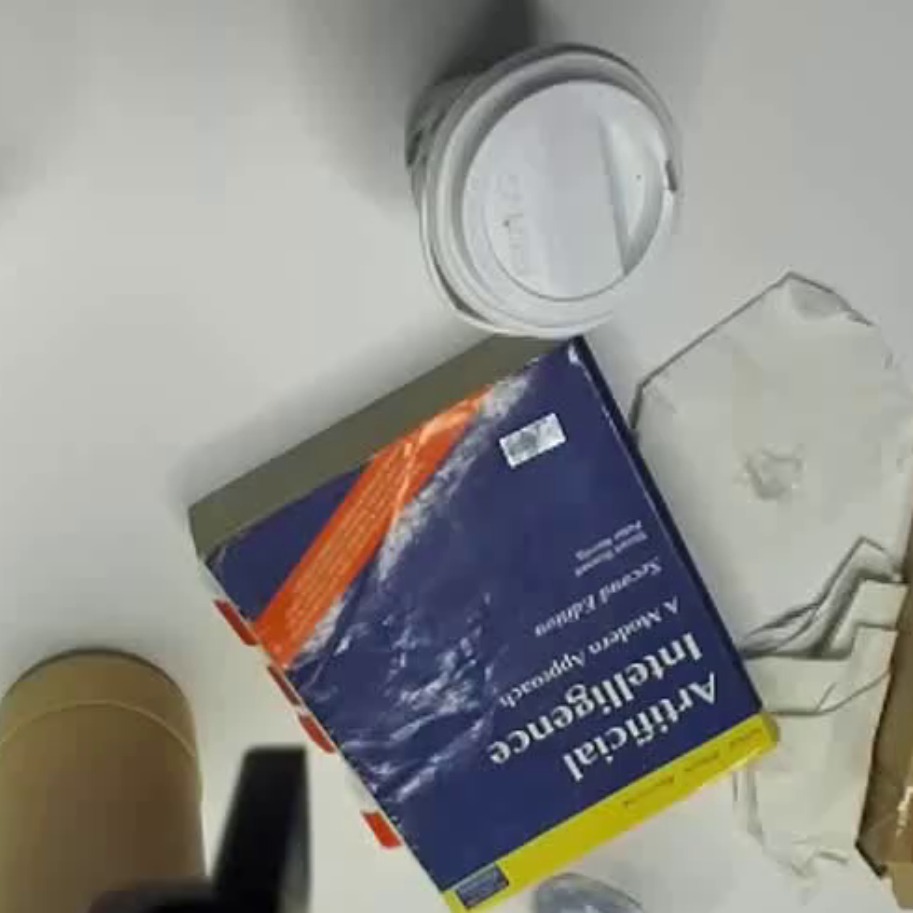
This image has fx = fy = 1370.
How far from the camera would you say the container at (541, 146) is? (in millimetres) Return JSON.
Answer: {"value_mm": 468}
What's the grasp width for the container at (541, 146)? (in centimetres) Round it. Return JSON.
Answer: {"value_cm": 9}
